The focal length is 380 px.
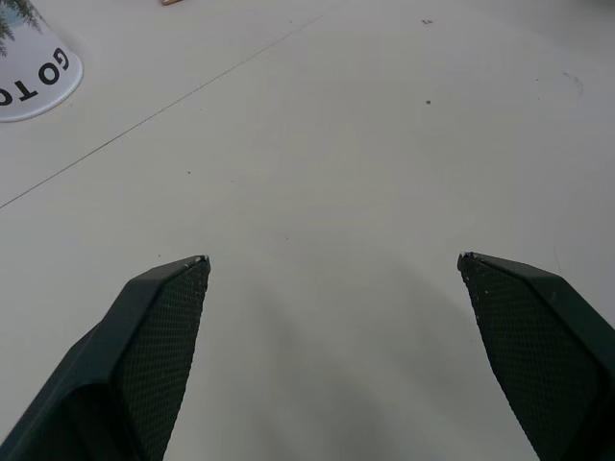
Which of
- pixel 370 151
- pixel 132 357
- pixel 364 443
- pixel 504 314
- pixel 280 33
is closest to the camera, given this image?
pixel 132 357

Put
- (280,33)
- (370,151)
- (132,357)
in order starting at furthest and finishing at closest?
(280,33), (370,151), (132,357)

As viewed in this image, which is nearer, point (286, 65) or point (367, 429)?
point (367, 429)

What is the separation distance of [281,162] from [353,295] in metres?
0.089

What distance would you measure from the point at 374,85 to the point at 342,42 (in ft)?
0.183

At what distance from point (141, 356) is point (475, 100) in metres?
0.233

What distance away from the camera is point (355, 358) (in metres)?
0.148

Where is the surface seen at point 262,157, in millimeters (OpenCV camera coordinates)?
(-22, -44, 216)

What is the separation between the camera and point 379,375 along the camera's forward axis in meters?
0.143

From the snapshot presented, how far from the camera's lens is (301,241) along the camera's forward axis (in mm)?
181

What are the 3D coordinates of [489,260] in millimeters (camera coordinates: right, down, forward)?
(45, 6, 89)

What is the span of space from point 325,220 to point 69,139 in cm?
18.3

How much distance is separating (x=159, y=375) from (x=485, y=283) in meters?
0.074

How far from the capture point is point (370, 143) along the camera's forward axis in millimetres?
214

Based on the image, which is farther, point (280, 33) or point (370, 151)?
point (280, 33)

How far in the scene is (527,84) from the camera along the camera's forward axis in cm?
22.8

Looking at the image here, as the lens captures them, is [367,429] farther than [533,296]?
Yes

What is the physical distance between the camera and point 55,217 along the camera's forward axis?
211mm

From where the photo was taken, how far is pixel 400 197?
7.51 inches

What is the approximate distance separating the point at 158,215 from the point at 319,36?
18.2cm

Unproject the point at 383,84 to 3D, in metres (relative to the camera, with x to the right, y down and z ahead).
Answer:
(0.053, -0.098, 0.243)

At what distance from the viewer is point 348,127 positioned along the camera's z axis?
224 millimetres

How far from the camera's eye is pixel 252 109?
24.3 cm
